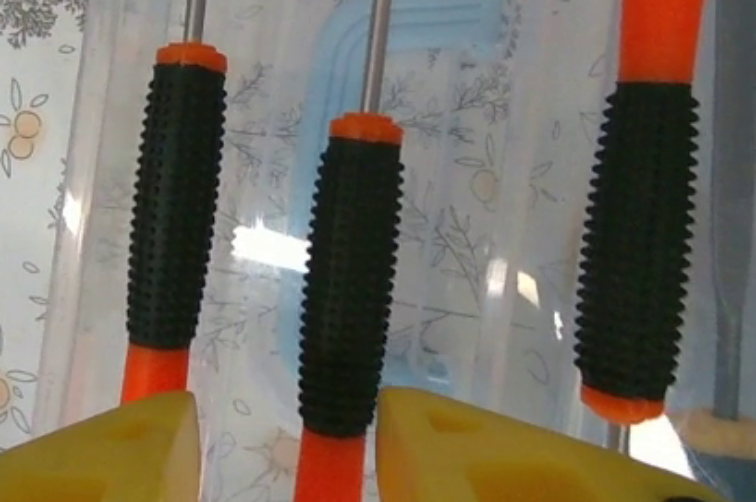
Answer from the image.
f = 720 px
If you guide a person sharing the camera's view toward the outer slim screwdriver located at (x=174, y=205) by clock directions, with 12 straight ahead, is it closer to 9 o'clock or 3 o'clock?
9 o'clock
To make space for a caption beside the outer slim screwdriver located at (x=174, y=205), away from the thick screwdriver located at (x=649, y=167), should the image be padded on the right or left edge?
left
